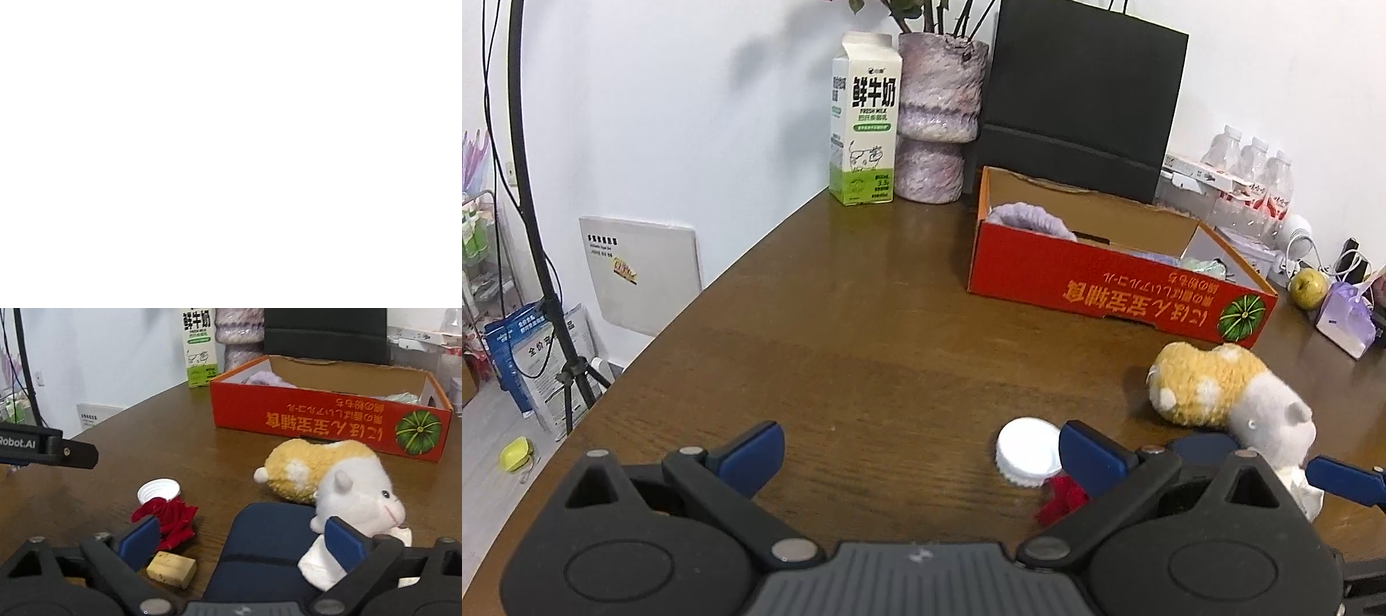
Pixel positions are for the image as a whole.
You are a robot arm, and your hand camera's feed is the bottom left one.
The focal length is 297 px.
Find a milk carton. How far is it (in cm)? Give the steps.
Position in the image: (198, 337)
Endpoints: (182, 338), (214, 335)
Apparent size = sqrt((214 - 182)**2 + (338 - 335)**2) = 32 px
Actual size ~ 6.8 cm
Distance = focal length * actual size / apparent size = 297 * 6.8 / 32 = 63.1 cm
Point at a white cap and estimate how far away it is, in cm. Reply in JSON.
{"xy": [158, 488], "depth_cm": 27.2}
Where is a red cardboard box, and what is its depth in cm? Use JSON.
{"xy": [326, 421], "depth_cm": 35.4}
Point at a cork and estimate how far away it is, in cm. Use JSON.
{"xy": [171, 568], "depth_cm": 19.1}
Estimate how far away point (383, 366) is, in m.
0.485
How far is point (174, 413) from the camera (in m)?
0.506
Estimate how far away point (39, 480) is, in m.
0.326
